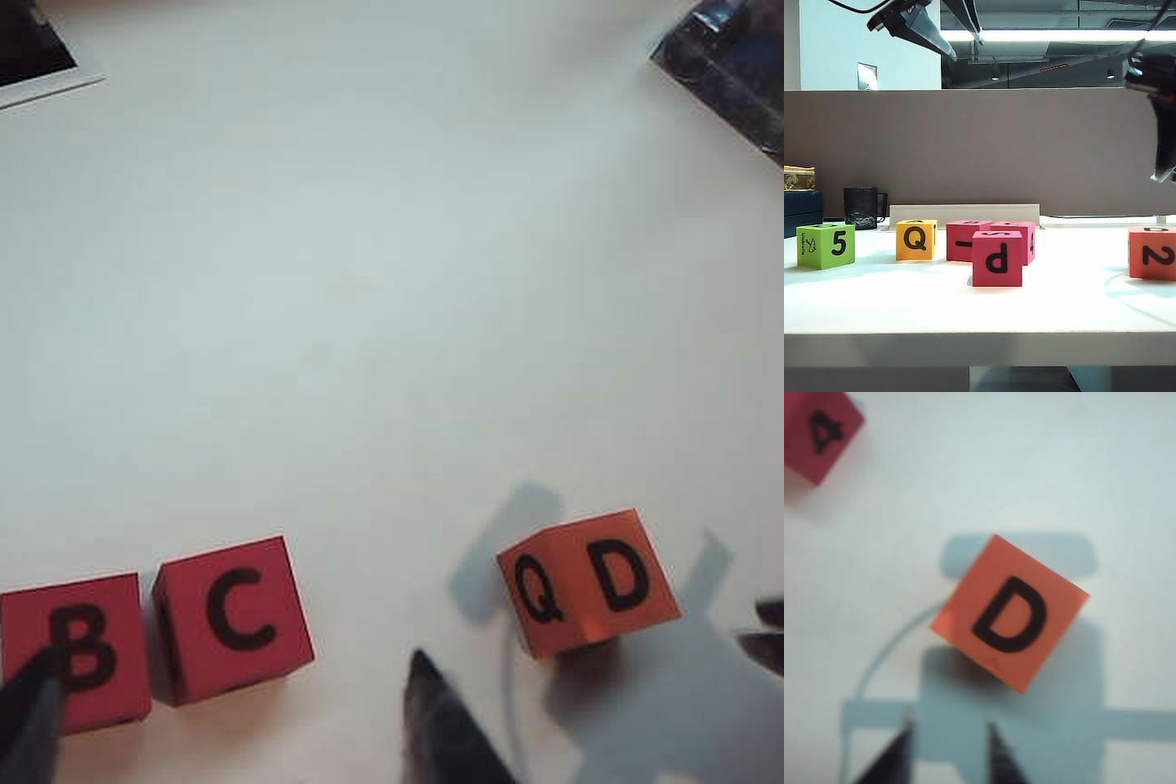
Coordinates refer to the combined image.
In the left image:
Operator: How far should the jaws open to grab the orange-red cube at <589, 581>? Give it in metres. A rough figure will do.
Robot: 0.07
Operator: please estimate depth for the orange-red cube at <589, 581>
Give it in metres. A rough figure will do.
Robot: 0.36
